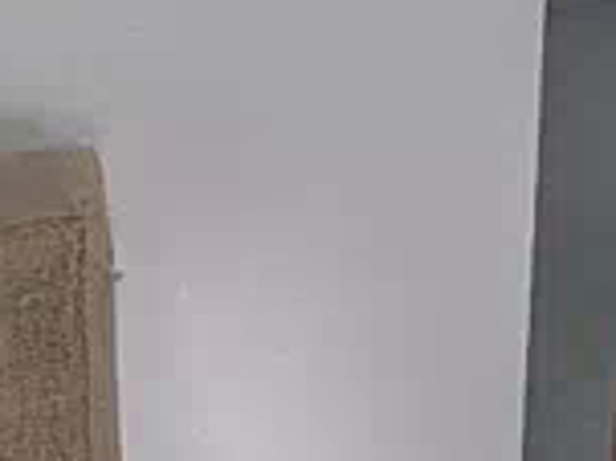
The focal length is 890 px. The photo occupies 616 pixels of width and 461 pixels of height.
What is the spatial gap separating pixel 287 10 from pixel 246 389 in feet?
0.394

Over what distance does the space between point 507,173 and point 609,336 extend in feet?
6.250

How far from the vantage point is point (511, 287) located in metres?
0.373

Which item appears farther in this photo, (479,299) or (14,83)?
(479,299)

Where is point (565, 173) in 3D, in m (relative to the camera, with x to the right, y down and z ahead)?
(0.509, -0.112, 1.872)

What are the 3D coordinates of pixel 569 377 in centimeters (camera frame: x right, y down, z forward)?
(57.6, 33.3, 205.6)

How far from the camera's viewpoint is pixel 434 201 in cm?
32.9

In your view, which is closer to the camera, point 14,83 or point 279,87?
point 14,83

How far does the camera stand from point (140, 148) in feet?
0.795

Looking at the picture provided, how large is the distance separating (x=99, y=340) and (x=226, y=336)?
49 millimetres

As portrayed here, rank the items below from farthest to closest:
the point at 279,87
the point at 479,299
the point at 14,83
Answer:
the point at 479,299 > the point at 279,87 > the point at 14,83

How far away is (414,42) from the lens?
0.305 metres

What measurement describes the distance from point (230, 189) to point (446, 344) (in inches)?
5.09

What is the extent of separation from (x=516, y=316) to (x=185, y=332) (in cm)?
16.8

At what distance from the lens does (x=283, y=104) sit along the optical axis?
27.3 cm

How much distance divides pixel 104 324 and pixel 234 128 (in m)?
0.070

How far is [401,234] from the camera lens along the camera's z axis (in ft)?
1.057

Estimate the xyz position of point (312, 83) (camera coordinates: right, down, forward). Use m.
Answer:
(0.000, -0.045, 0.279)

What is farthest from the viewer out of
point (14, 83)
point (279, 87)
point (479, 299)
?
point (479, 299)

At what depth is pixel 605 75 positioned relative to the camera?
6.212ft

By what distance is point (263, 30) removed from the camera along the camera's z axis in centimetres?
26.2

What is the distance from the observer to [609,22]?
1867mm
